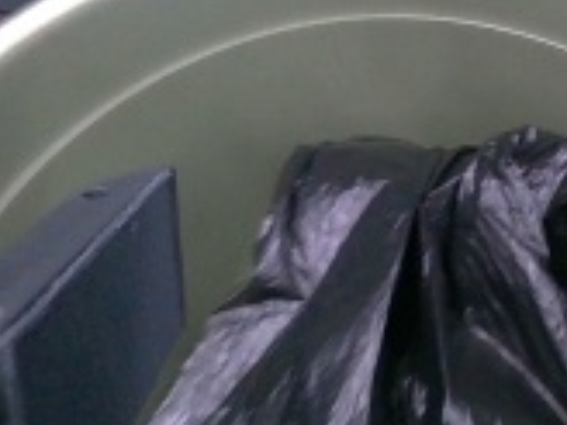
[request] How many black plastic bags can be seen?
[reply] Just one
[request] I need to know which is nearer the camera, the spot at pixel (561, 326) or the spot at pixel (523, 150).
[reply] the spot at pixel (561, 326)
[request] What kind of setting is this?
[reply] Inside a rounded, greenish-grey container
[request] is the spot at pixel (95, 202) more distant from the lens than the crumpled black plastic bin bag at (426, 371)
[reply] nope
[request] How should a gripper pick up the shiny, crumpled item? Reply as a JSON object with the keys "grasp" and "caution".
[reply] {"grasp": "pinch a gathered fold near the top and lift slowly", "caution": "the thin plastic may slip or tear, so avoid jerking it"}
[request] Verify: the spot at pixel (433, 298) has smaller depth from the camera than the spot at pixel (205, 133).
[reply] yep
